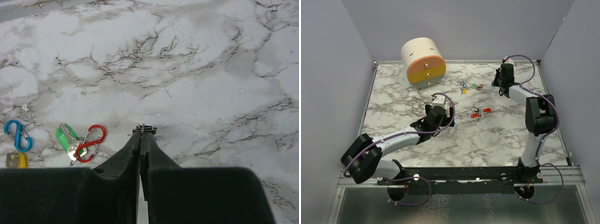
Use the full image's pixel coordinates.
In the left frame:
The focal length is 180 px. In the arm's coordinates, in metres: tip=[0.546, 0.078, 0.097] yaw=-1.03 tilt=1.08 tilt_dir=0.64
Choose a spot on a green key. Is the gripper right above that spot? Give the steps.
Green key: at (66, 136)
Where the gripper would land: (154, 140)
Gap right in the image ≈ -0.116 m
Gap up in the image ≈ 0.005 m
Image right, in the arm's axes = (cos(yaw), sin(yaw)) = (cos(-1.03), sin(-1.03)) = (0.515, -0.857)
Image up, in the arm's axes = (-sin(yaw), cos(yaw)) = (0.857, 0.515)
Move = gap right × image right + gap up × image up = -0.116 × (0.515, -0.857) + 0.005 × (0.857, 0.515) = (-0.055, 0.102) m
Goal = tip + move = (0.546, 0.078) + (-0.055, 0.102) = (0.491, 0.180) m
Length of the move = √((-0.055)² + 0.102²) = 0.116 m
Lined up (within 0.02 m)? 0.116 ≥ 0.02, so no
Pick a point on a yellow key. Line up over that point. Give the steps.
Yellow key: at (16, 161)
Where the gripper would land: (154, 140)
Gap right in the image ≈ -0.186 m
Gap up in the image ≈ -0.026 m
Image right, in the arm's axes = (cos(yaw), sin(yaw)) = (cos(-1.03), sin(-1.03)) = (0.515, -0.857)
Image up, in the arm's axes = (-sin(yaw), cos(yaw)) = (0.857, 0.515)
Move = gap right × image right + gap up × image up = -0.186 × (0.515, -0.857) + (-0.026) × (0.857, 0.515) = (-0.118, 0.146) m
Goal = tip + move = (0.546, 0.078) + (-0.118, 0.146) = (0.428, 0.224) m
Length of the move = √((-0.118)² + 0.146²) = 0.188 m
Lined up before the move (within 0.02 m)? 0.188 ≥ 0.02, so no
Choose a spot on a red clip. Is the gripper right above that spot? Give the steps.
Red clip: at (91, 143)
Where the gripper would land: (154, 140)
Gap right in the image ≈ -0.079 m
Gap up in the image ≈ -0.004 m
Image right, in the arm's axes = (cos(yaw), sin(yaw)) = (cos(-1.03), sin(-1.03)) = (0.515, -0.857)
Image up, in the arm's axes = (-sin(yaw), cos(yaw)) = (0.857, 0.515)
Move = gap right × image right + gap up × image up = -0.079 × (0.515, -0.857) + (-0.004) × (0.857, 0.515) = (-0.044, 0.066) m
Goal = tip + move = (0.546, 0.078) + (-0.044, 0.066) = (0.502, 0.144) m
Length of the move = √((-0.044)² + 0.066²) = 0.079 m
Lined up (within 0.02 m)? 0.079 ≥ 0.02, so no
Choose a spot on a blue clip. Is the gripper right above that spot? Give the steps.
Blue clip: at (17, 135)
Where the gripper would land: (154, 140)
Gap right in the image ≈ -0.188 m
Gap up in the image ≈ 0.008 m
Image right, in the arm's axes = (cos(yaw), sin(yaw)) = (cos(-1.03), sin(-1.03)) = (0.515, -0.857)
Image up, in the arm's axes = (-sin(yaw), cos(yaw)) = (0.857, 0.515)
Move = gap right × image right + gap up × image up = -0.188 × (0.515, -0.857) + 0.008 × (0.857, 0.515) = (-0.090, 0.165) m
Goal = tip + move = (0.546, 0.078) + (-0.090, 0.165) = (0.456, 0.243) m
Length of the move = √((-0.090)² + 0.165²) = 0.188 m
Lined up (within 0.02 m)? 0.188 ≥ 0.02, so no
